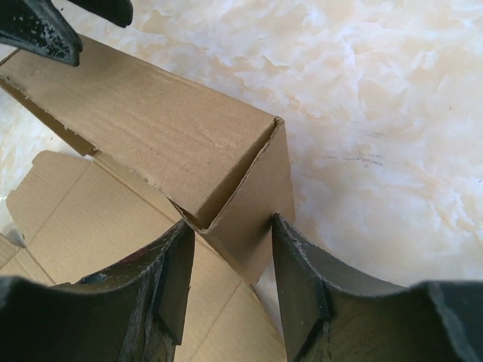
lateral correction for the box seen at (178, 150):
left
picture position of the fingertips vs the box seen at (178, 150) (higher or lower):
lower
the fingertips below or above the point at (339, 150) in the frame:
below
